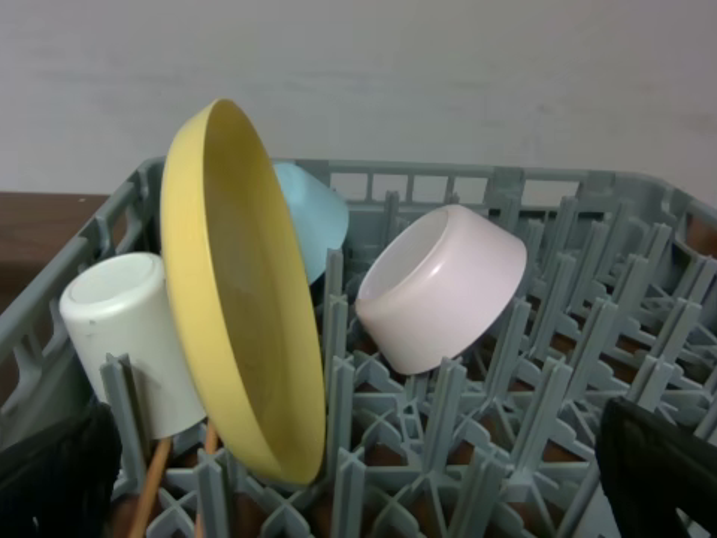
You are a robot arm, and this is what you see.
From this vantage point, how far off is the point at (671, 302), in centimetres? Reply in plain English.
The point at (671, 302) has a depth from the camera of 41.9 cm.
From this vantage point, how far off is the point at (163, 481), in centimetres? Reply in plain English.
The point at (163, 481) has a depth from the camera of 24.8 cm.
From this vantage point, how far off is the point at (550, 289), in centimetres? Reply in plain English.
The point at (550, 289) has a depth from the camera of 35.0 cm.
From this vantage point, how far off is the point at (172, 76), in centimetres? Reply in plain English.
The point at (172, 76) has a depth from the camera of 53.3 cm.
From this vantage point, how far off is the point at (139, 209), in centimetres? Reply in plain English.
The point at (139, 209) has a depth from the camera of 39.5 cm.
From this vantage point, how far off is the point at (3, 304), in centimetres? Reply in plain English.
The point at (3, 304) has a depth from the camera of 39.0 cm.
